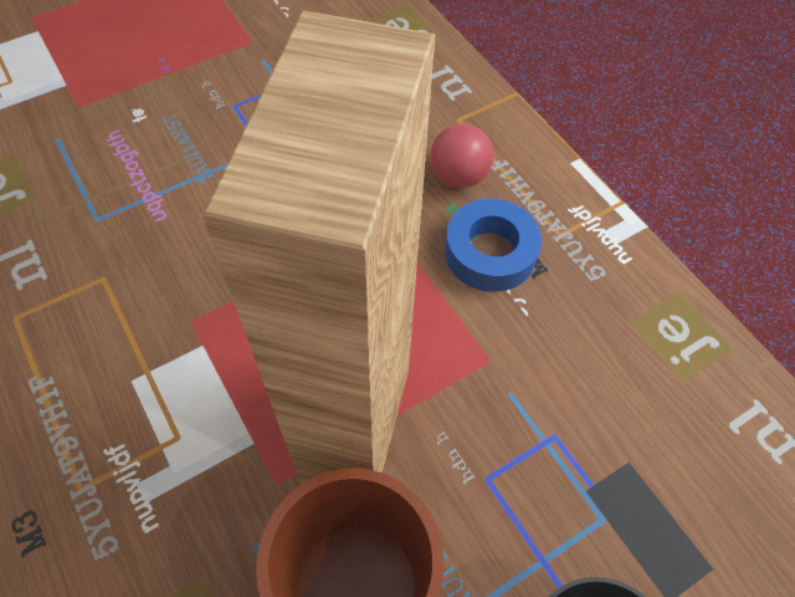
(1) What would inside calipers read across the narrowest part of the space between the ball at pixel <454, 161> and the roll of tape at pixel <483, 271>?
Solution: about 15 millimeters
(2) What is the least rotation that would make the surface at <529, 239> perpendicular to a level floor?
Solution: about 90°
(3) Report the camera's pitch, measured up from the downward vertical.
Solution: about 30°
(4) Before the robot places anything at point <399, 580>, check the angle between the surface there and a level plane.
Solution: about 0°
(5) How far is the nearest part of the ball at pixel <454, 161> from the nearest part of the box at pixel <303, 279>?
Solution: about 132 millimeters
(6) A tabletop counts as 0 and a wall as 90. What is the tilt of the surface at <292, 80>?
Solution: about 0°
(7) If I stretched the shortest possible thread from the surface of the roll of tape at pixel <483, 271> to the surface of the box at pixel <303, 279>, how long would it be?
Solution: about 71 millimeters
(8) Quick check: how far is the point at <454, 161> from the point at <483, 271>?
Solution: about 79 millimeters
